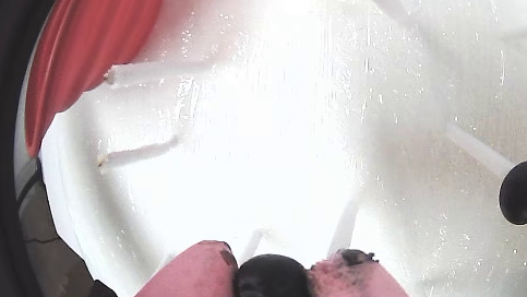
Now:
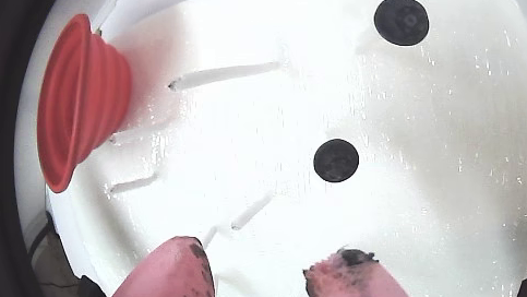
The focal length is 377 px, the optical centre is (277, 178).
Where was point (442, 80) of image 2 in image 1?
out of view
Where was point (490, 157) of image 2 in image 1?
out of view
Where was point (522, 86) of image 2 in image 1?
out of view
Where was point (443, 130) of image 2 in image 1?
out of view
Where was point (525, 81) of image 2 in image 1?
out of view
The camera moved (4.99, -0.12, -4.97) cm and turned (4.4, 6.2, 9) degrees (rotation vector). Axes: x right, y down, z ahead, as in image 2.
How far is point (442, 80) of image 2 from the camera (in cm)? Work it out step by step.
In image 1: out of view, so can't triangulate
Depth by eye ≈ 16.4 cm
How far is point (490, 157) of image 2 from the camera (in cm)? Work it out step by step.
In image 1: out of view, so can't triangulate
Depth by eye ≈ 16.1 cm
